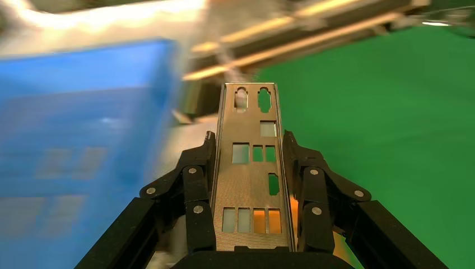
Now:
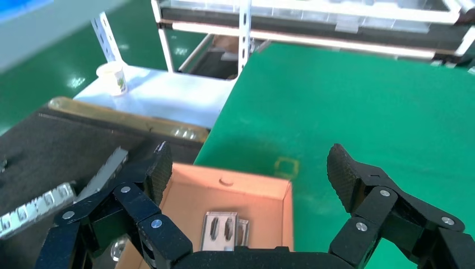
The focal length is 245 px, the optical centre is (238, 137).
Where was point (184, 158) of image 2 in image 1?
hidden
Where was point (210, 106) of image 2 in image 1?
hidden
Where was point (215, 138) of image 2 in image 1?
hidden
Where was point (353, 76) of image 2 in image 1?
[335, 72]
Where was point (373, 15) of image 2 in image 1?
[332, 6]
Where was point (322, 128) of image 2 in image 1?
[327, 131]
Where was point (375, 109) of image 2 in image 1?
[362, 96]
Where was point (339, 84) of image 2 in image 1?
[326, 86]
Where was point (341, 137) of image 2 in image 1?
[344, 132]
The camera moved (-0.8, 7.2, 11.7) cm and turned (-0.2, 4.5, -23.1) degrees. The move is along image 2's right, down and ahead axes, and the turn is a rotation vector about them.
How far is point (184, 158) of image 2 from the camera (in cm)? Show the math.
In image 1: hidden, so can't triangulate
Depth ≈ 48.1 cm
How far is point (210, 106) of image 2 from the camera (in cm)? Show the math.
In image 1: hidden, so can't triangulate
Depth ≈ 66.2 cm
